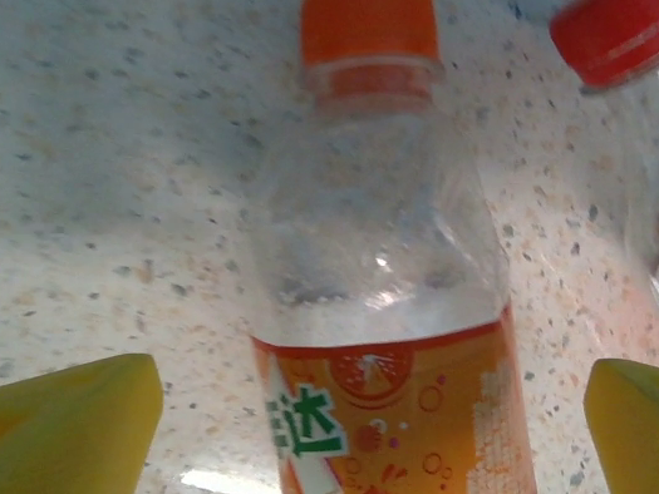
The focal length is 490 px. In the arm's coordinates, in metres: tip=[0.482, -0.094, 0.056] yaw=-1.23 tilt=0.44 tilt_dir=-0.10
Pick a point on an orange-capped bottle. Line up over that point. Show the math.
Orange-capped bottle: at (383, 322)
Where the gripper would land: (371, 381)
Offset right in the image ≈ 0.000 m
Offset up in the image ≈ 0.015 m
Image right, in the arm's axes = (cos(yaw), sin(yaw)) = (cos(-1.23), sin(-1.23)) = (0.334, -0.942)
Image up, in the arm's axes = (-sin(yaw), cos(yaw)) = (0.942, 0.334)
Move = offset right × image right + offset up × image up = 0.000 × (0.334, -0.942) + 0.015 × (0.942, 0.334) = (0.014, 0.005) m
Target = tip + move = (0.482, -0.094) + (0.014, 0.005) = (0.496, -0.089) m
Length of the move = √(0.014² + 0.005²) = 0.015 m
Lined up before moving (within 0.02 m)? 0.015 < 0.02, so yes
